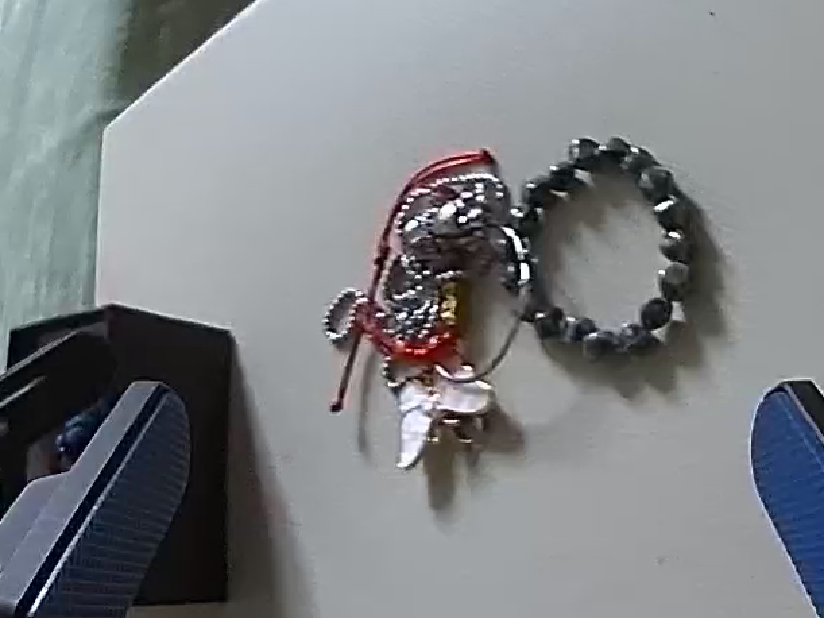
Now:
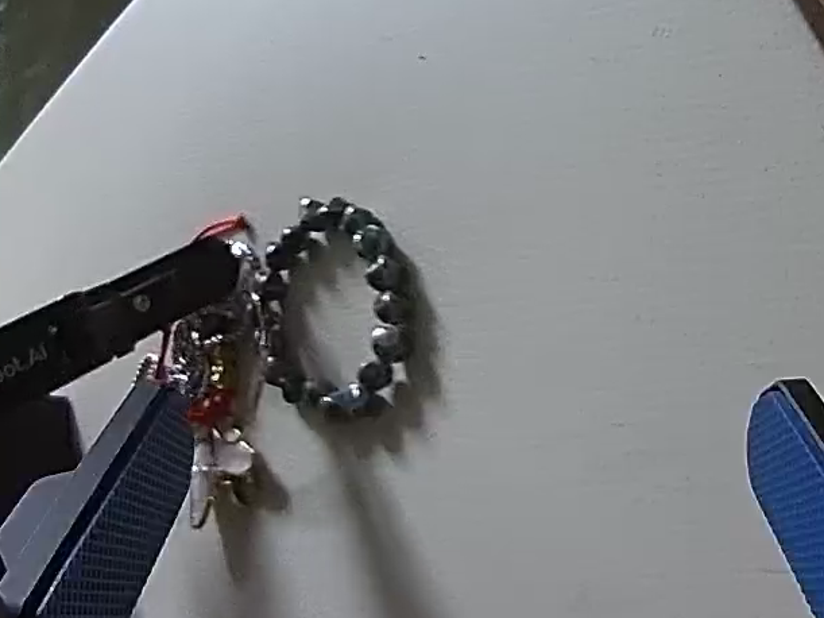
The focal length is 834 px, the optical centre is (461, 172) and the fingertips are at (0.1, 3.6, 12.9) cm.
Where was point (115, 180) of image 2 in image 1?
[315, 110]
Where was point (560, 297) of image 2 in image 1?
out of view
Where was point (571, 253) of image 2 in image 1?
out of view
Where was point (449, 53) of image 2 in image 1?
[742, 13]
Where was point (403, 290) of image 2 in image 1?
[689, 230]
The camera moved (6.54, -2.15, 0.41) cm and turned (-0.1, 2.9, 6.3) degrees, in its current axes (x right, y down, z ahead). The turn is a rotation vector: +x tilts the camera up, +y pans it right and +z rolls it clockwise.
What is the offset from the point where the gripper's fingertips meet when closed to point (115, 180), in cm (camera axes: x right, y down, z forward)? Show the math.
In image 1: (315, 110)
Lens distortion: too large to triangulate
Depth by eye ≈ 33.0 cm
Right of the camera ≈ -14.6 cm
Down from the camera ≈ 0.3 cm
From the fingertips = (right, down, depth) − fingertips = (-14.6, 0.3, 33.0) − (0.1, 3.6, 12.9) = (-14.7, -3.3, 20.1) cm
Would closing now pinch that exact spot? no
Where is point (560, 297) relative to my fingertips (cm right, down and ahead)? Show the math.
In image 1: out of view, so can't triangulate
Depth by eye ≈ 18.5 cm
Right of the camera = (x − centre x) × depth / focal length = (560 − 461) × 18.5 / 834 = 2.2 cm
Down from the camera = (y − centre y) × depth / focal length = (297 − 172) × 18.5 / 834 = 2.8 cm
From the fingertips = (right, down, depth) − fingertips = (2.2, 2.8, 18.5) − (0.1, 3.6, 12.9) = (2.1, -0.8, 5.6) cm
Would closing now pinch that exact spot? no
